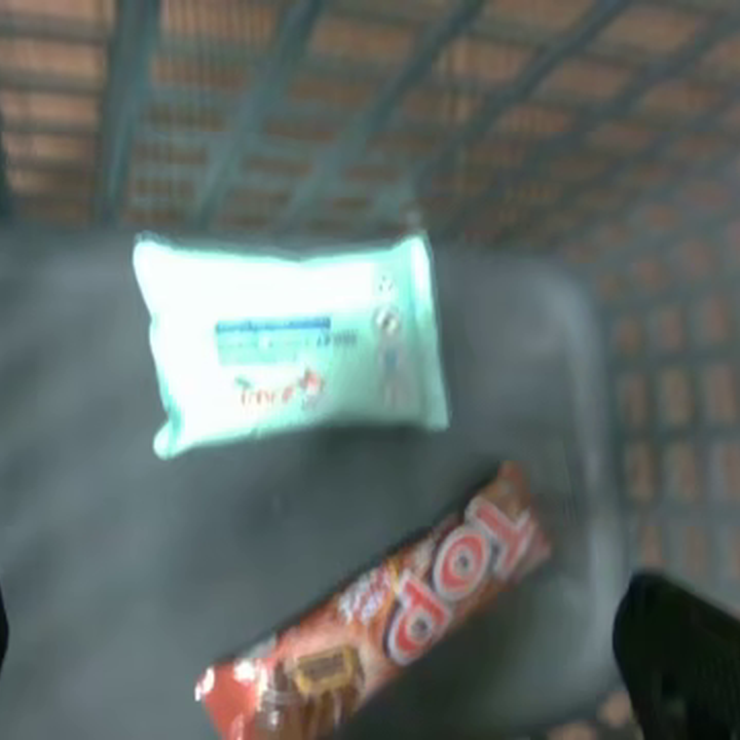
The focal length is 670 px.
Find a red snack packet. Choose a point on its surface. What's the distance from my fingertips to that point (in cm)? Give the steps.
Where the fingertips would meet: pixel (298, 607), depth ~ 9.5 cm
Red snack packet: pixel (284, 691), depth ~ 26.7 cm
Ahead = object depth - fingertip depth = 26.7 - 9.5 = 17.2 cm
Right of the fingertips ~ -0.7 cm
Down from the fingertips ~ 9.5 cm
Straight-line distance = sqrt(ahead**2 + right**2 + down**2) = sqrt(17.2**2 + (-0.7)**2 + 9.5**2) = 19.7 cm
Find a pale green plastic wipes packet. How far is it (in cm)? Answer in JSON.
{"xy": [292, 340], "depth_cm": 27.1}
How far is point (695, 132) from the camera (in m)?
0.225
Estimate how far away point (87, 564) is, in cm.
25.9
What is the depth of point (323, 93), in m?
0.185
